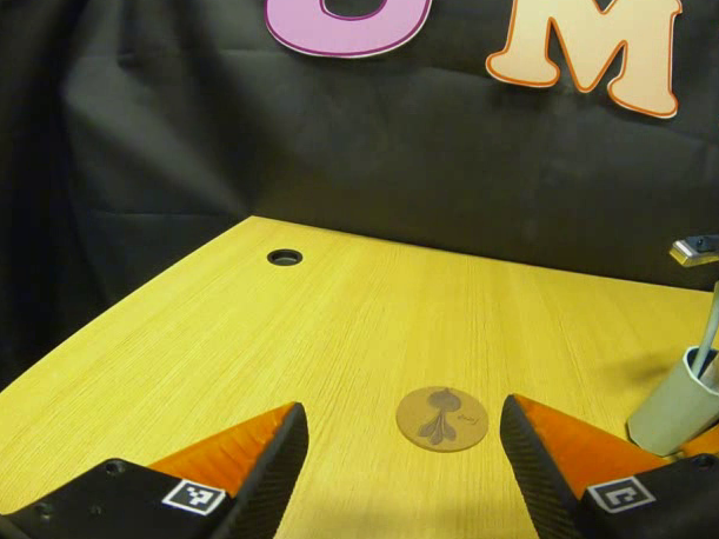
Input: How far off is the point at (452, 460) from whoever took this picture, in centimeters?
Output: I'd say 25.8 cm.
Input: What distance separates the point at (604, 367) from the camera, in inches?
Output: Around 14.4 in.
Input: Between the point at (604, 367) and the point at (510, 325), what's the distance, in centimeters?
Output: Around 13.7 cm.
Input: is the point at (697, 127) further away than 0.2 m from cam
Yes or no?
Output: Yes.
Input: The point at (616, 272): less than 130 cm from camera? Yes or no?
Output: Yes.
